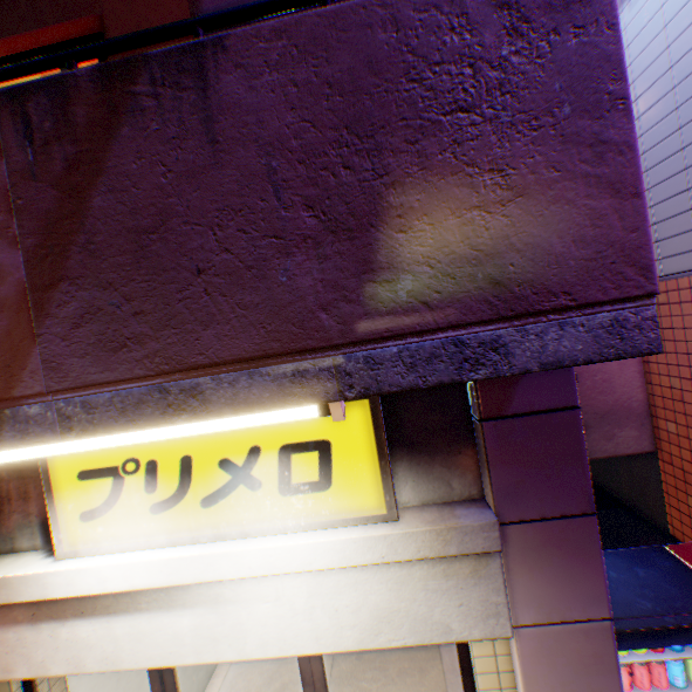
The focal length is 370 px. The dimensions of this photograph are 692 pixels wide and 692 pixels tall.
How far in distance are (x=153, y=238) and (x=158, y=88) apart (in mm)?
486

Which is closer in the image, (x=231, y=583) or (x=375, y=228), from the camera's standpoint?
(x=375, y=228)

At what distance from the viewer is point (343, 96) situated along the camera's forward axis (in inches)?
46.2

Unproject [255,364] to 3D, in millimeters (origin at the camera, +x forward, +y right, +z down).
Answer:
(1249, -299, 62)

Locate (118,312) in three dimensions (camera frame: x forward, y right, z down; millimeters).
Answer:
(1271, -766, -115)

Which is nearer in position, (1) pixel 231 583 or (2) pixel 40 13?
(1) pixel 231 583

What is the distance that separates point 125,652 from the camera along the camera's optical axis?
229 centimetres

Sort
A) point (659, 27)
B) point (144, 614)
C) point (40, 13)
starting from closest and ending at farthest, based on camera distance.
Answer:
point (144, 614) → point (40, 13) → point (659, 27)

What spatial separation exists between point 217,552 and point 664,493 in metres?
7.88

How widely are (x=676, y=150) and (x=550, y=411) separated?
562cm

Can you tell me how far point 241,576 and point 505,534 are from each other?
150cm

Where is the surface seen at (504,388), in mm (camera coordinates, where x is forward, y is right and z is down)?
(2053, 871, 231)

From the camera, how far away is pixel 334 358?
1.23m

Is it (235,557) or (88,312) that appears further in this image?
(235,557)

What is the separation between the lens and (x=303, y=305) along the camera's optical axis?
1.21 m

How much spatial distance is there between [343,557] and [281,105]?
213cm

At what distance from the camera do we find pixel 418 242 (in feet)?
3.83

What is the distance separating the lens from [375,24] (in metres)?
1.16

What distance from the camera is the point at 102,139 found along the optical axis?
49.4 inches

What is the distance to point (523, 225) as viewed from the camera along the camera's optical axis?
1.13 metres

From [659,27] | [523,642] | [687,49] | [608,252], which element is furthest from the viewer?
[659,27]

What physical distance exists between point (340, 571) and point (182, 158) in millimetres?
2173

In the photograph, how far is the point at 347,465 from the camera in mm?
2148
